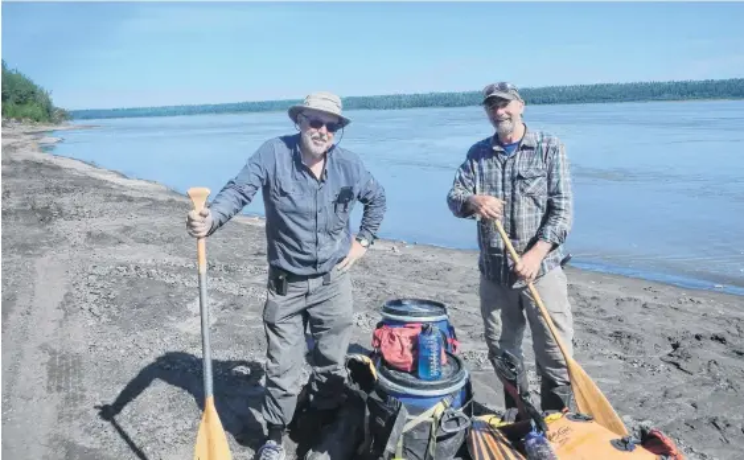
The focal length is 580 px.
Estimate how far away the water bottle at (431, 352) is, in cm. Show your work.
Endpoints: (431, 324), (429, 380)
True size ≈ 33.0 cm
Size in the image = √((431 − 429)² + (380 − 324)²) = 56 px
Distance from the camera = focal length × true size / size in the image = 580 × 33.0 / 56 = 341.8 cm
